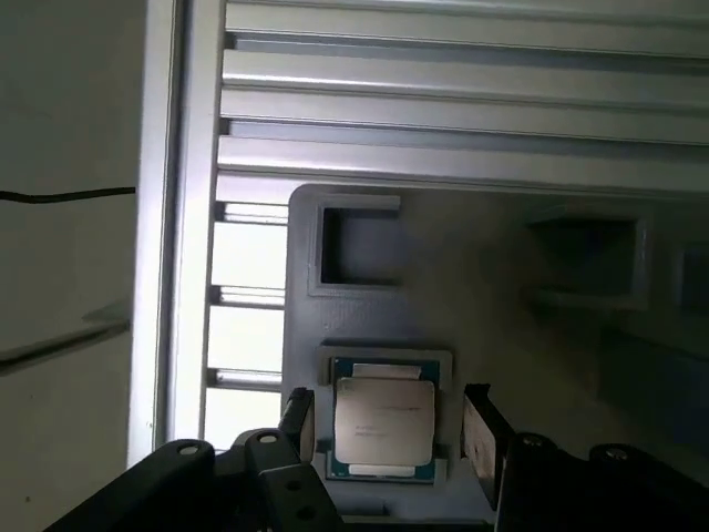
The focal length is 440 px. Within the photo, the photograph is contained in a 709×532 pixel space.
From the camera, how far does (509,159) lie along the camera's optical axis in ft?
0.665

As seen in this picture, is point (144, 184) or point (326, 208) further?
point (144, 184)

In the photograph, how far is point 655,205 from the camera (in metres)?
0.199

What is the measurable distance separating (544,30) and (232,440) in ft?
0.796

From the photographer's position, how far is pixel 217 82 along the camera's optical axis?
20.4cm

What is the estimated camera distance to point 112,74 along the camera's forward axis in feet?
3.311

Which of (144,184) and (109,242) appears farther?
(109,242)

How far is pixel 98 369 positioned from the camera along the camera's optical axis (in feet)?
3.375

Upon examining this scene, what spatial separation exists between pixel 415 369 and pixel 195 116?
154 mm

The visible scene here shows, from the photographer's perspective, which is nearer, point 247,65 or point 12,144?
point 247,65

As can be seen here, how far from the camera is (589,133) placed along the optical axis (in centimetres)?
20.2

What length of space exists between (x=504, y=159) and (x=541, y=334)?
8.2 cm

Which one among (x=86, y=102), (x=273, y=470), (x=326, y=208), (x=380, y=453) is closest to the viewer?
(x=273, y=470)

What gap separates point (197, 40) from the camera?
203 mm

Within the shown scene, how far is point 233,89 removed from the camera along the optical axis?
0.204 m

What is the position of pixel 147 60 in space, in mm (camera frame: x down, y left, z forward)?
(-99, 97, 203)

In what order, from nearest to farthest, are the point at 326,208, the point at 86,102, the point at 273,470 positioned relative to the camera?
the point at 273,470, the point at 326,208, the point at 86,102

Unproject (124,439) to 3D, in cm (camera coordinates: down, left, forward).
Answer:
(40.3, 55.3, 104.0)

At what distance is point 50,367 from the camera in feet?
3.380

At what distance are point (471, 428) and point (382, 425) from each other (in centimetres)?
5.5

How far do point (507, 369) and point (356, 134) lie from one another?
0.129 meters

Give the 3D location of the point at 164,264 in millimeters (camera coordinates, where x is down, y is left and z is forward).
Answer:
(-3, 91, 207)

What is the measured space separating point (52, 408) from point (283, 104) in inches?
45.46
